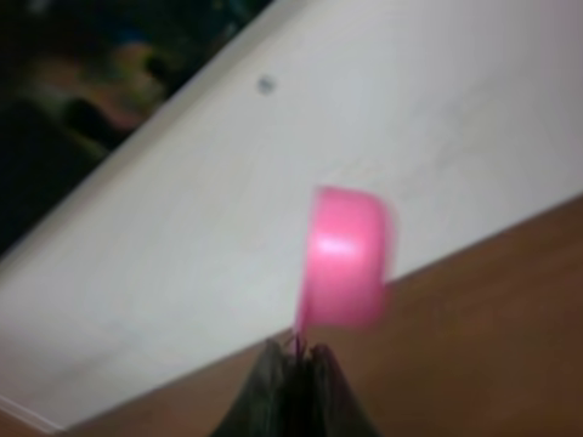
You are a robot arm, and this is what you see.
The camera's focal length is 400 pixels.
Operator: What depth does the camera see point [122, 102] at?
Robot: 56.3 centimeters
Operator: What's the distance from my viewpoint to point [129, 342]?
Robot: 80.1 centimeters
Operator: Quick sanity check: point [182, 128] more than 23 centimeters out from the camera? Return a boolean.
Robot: true
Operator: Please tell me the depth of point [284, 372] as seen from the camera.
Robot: 7.7 centimeters
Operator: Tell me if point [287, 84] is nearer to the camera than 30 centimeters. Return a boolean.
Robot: false
